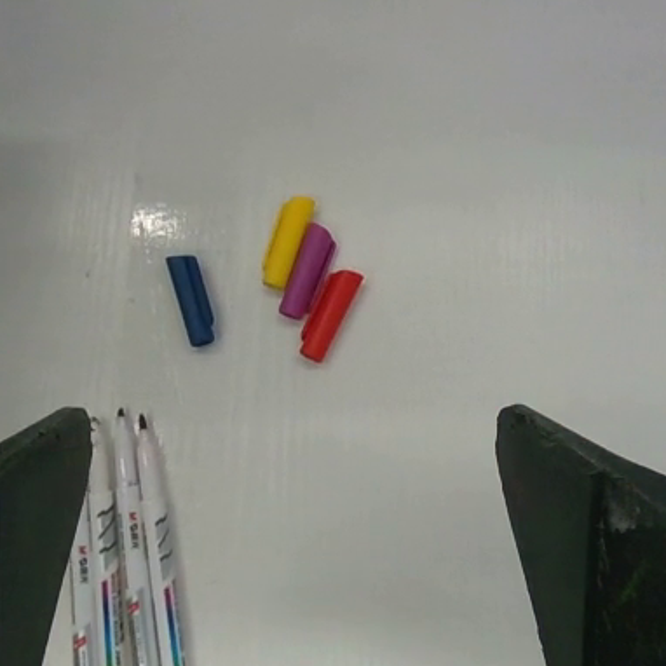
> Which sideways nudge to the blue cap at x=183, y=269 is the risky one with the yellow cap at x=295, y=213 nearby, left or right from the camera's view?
right
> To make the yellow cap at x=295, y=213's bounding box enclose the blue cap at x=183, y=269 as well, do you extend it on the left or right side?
left
